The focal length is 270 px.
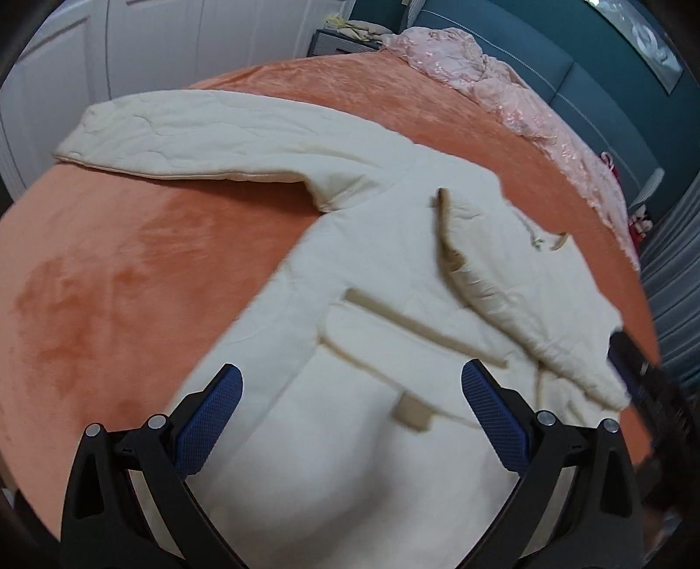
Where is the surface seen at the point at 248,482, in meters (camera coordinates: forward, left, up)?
(0.093, 0.047, -0.092)

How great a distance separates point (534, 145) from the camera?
2.764 ft

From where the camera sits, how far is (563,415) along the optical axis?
18.1cm

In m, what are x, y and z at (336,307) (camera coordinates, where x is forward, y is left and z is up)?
(0.162, 0.008, -0.014)

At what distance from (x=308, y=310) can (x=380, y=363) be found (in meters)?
0.052

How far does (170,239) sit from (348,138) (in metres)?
0.196

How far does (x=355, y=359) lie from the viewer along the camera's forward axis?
0.489 feet

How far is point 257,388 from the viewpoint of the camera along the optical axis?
0.123 metres

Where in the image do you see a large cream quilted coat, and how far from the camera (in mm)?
(358, 438), 124 mm

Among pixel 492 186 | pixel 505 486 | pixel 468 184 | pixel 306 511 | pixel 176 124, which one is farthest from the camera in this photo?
pixel 492 186

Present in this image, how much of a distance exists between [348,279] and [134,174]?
22.6 cm

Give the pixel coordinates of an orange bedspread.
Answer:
[109, 270]

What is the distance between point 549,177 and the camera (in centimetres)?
67.0

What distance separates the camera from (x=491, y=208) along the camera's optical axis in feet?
0.993

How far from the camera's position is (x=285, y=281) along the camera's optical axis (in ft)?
0.529

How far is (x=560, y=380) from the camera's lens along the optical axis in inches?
7.96

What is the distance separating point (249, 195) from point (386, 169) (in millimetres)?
134

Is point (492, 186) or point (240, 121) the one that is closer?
point (240, 121)

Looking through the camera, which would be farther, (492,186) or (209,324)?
(492,186)
